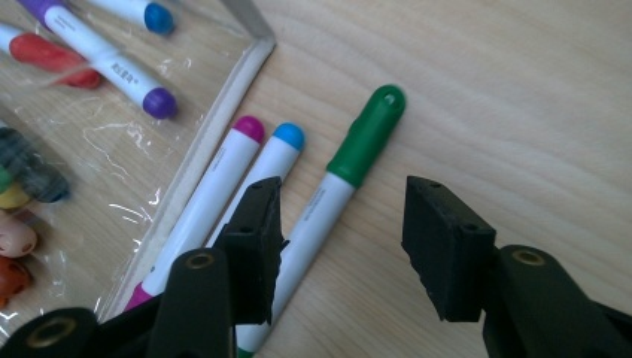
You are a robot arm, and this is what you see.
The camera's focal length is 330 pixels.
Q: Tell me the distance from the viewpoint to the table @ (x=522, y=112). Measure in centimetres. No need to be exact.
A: It's 14 centimetres away.
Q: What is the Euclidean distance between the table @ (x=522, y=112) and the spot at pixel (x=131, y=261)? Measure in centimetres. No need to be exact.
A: Just about 19 centimetres.
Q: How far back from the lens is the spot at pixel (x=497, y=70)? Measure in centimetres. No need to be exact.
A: Looks like 15 centimetres.
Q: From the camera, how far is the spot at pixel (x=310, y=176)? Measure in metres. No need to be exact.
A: About 0.15 metres from the camera.
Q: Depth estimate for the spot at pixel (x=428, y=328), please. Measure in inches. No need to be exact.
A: I'd say 5 inches.
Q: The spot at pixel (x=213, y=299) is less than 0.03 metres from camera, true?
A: no
